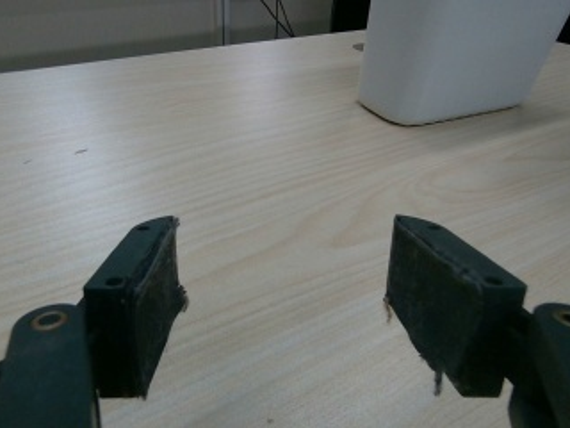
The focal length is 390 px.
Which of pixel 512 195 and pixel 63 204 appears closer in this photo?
pixel 63 204

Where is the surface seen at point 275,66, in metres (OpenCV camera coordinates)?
(-0.011, -0.155, 0.409)

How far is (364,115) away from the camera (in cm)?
32.4

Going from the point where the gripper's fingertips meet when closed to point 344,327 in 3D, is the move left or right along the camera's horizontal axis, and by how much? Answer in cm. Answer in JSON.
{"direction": "right", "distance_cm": 2.3}

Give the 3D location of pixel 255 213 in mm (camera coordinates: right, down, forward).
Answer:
(-16, 0, 205)

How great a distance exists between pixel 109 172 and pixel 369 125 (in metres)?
0.195

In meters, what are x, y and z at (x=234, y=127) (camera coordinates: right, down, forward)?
(-0.038, -0.064, 0.285)

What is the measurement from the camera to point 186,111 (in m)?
0.302

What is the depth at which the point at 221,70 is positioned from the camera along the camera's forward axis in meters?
0.390

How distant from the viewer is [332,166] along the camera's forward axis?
25.2 centimetres

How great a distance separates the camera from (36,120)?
0.271 metres

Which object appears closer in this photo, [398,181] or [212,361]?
[212,361]

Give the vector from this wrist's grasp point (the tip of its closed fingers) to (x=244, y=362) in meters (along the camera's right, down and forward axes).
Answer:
(-0.014, 0.045, 0.022)

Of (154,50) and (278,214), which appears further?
(154,50)

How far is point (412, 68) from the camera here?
27.7 centimetres

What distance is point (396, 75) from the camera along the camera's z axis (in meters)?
0.287

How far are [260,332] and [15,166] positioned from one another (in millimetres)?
186

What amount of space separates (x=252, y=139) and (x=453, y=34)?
0.486ft

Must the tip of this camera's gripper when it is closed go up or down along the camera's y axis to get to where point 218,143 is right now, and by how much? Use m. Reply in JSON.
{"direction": "up", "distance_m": 0.056}

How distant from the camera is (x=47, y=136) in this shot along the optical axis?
9.95 inches

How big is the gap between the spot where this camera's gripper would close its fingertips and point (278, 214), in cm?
9.2

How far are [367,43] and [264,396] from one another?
0.868 ft

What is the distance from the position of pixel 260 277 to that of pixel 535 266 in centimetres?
13.1

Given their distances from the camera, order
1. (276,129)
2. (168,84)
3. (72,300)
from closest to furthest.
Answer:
(72,300) → (276,129) → (168,84)

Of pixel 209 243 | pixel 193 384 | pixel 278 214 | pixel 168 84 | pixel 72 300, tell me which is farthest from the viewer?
pixel 168 84

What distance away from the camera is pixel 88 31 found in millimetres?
1255

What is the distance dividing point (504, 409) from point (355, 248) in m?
0.088
